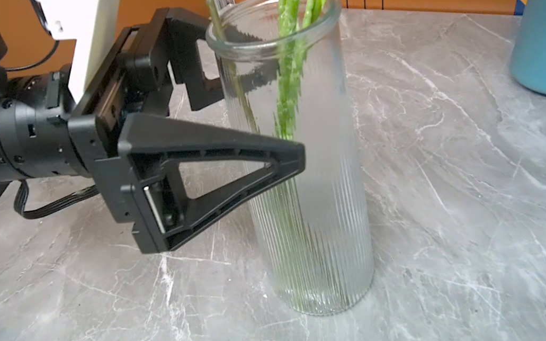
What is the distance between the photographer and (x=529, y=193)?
315 millimetres

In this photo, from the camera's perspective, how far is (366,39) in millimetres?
565

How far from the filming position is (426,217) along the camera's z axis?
318 millimetres

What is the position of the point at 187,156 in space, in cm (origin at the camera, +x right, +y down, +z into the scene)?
(-3.8, -0.6, 15.1)

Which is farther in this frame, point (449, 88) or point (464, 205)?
point (449, 88)

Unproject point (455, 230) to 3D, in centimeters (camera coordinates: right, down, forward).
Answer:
(14.6, 4.5, 30.5)

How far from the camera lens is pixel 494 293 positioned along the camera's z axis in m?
0.265

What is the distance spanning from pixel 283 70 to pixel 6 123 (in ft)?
0.460

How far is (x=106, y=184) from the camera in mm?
156

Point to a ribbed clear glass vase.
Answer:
(319, 206)

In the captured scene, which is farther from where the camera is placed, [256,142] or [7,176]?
[7,176]

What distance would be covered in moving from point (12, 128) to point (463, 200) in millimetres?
334

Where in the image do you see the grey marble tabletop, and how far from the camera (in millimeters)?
[544,283], 263 millimeters

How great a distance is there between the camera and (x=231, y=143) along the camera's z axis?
0.151 meters

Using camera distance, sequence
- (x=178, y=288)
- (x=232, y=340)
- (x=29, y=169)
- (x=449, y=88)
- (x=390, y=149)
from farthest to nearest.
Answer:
(x=449, y=88), (x=390, y=149), (x=178, y=288), (x=232, y=340), (x=29, y=169)

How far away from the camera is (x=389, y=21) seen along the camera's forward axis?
591 millimetres

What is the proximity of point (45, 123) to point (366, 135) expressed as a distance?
1.060ft

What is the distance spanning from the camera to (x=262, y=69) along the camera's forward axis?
0.553 ft

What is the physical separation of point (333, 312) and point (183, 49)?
0.668 ft
